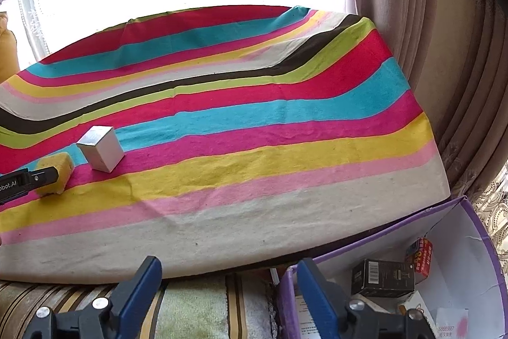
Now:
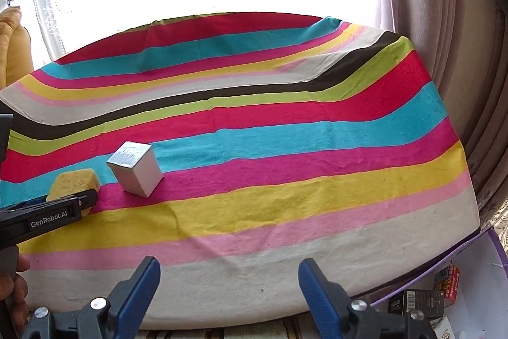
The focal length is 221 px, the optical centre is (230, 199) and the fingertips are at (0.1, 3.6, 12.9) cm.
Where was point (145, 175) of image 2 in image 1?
[107, 153]
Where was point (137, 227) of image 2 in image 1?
[100, 197]
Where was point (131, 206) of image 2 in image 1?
[96, 180]
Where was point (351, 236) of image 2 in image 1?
[290, 197]
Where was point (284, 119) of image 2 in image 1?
[239, 100]
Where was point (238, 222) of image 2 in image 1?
[182, 187]
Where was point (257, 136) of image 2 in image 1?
[211, 116]
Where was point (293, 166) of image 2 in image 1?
[240, 139]
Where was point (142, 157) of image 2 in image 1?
[103, 136]
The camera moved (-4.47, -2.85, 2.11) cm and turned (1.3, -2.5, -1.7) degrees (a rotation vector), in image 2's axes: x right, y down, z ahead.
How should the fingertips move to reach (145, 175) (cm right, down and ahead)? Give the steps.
Same point in image 1: (107, 153)
Lens distortion: too large to triangulate
Depth by eye ≈ 20.6 cm
Right of the camera ≈ -8.4 cm
Down from the camera ≈ -2.3 cm
From the fingertips = (right, down, depth) − fingertips = (-8.4, -2.3, 20.6) − (0.1, 3.6, 12.9) = (-8.5, -5.9, 7.7) cm
If I closed now, would that point be between the fingertips? no
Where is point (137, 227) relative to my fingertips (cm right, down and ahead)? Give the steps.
Same point in image 1: (100, 197)
Lens distortion: too large to triangulate
Depth by eye ≈ 19.8 cm
Right of the camera ≈ -8.9 cm
Down from the camera ≈ 2.7 cm
From the fingertips = (right, down, depth) − fingertips = (-8.9, 2.7, 19.8) − (0.1, 3.6, 12.9) = (-9.0, -0.9, 6.9) cm
If I closed now, would that point be between the fingertips? no
